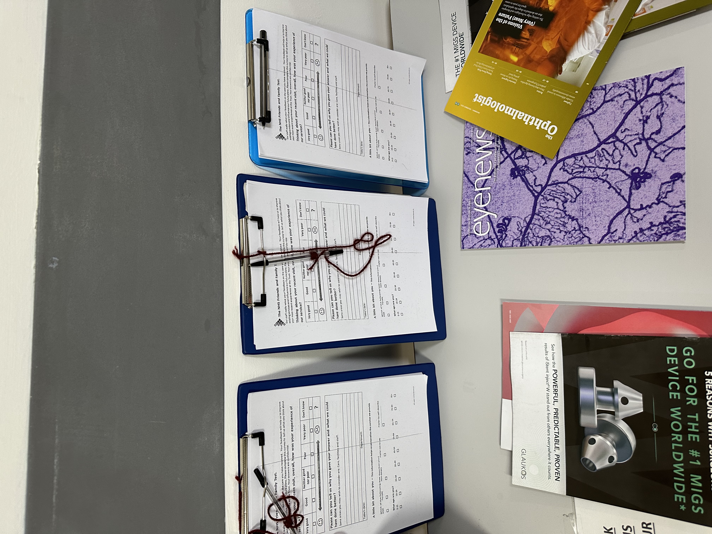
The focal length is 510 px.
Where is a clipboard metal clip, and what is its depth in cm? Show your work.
Location: (263, 80)
Edges: (260, 30), (262, 127)
Size in pixels = √((262 − 260)² + (127 − 30)²) = 97 px
Actual size ≈ 12.0 cm
Distance = focal length × actual size / size in pixels = 510 × 12.0 / 97 = 63.1 cm
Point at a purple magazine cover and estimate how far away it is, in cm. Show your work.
Location: (585, 174)
Edges: (463, 218), (683, 137)
Size in pixels = √((683 − 463)² + (218 − 137)²) = 234 px
Actual size ≈ 28.9 cm
Distance = focal length × actual size / size in pixels = 510 × 28.9 / 234 = 63.0 cm
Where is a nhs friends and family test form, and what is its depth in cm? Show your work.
Location: (324, 285)
Edges: (250, 240), (431, 283)
Size in pixels = √((431 − 250)² + (283 − 240)²) = 186 px
Actual size ≈ 24.2 cm
Distance = focal length × actual size / size in pixels = 510 × 24.2 / 186 = 66.4 cm
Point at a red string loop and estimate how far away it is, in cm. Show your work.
Location: (322, 251)
Edges: (232, 254), (389, 240)
Size in pixels = √((389 − 232)² + (254 − 240)²) = 158 px
Actual size ≈ 21.2 cm
Distance = focal length × actual size / size in pixels = 510 × 21.2 / 158 = 68.4 cm
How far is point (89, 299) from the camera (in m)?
0.508
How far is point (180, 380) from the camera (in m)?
0.568
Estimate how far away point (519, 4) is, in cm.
67.9
